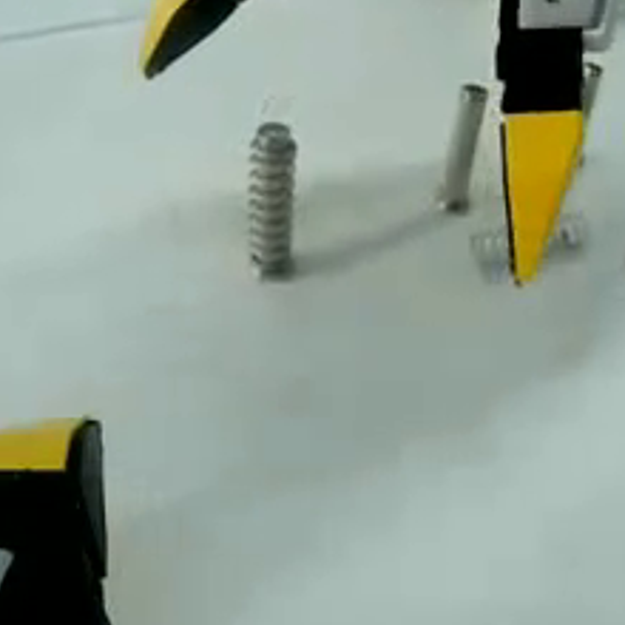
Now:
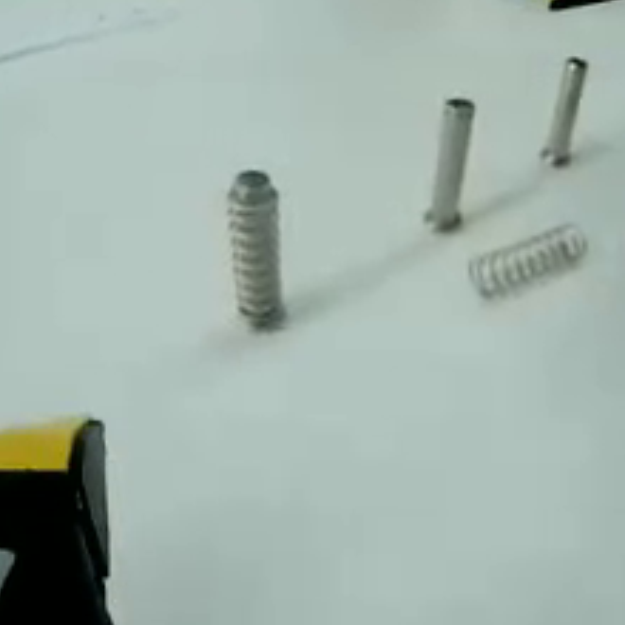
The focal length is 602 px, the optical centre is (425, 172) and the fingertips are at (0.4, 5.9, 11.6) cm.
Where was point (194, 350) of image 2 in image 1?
[203, 300]
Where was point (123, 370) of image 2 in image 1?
[131, 326]
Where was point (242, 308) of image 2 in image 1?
[254, 255]
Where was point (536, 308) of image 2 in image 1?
[539, 290]
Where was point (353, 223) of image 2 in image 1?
[366, 193]
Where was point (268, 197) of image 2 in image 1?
[288, 149]
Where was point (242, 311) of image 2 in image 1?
[254, 258]
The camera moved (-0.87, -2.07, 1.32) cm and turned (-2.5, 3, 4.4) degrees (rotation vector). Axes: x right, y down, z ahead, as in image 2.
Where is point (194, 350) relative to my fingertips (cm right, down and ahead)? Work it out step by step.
Same point in image 1: (203, 300)
Lens distortion: too large to triangulate
Depth ≈ 18.9 cm
Right of the camera ≈ -7.9 cm
Down from the camera ≈ 6.1 cm
Offset = (right, down, depth) - fingertips = (-7.9, 6.1, 18.9) - (0.4, 5.9, 11.6) = (-8.3, 0.2, 7.3) cm
If I closed now, would that point be between the fingertips? no
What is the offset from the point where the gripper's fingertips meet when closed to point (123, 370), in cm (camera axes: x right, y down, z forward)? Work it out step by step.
Same point in image 1: (131, 326)
Lens distortion: too large to triangulate
Depth ≈ 17.6 cm
Right of the camera ≈ -10.1 cm
Down from the camera ≈ 6.7 cm
Offset = (right, down, depth) - fingertips = (-10.1, 6.7, 17.6) - (0.4, 5.9, 11.6) = (-10.5, 0.8, 6.0) cm
If I closed now, would that point be between the fingertips? no
